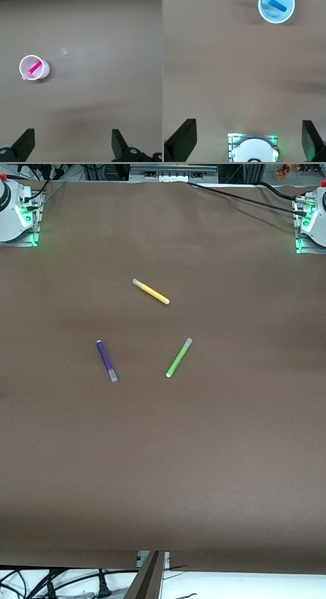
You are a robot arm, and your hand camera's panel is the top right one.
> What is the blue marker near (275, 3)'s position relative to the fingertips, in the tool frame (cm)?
4.8 centimeters right; 16.6 centimeters up; 32.7 centimeters forward.
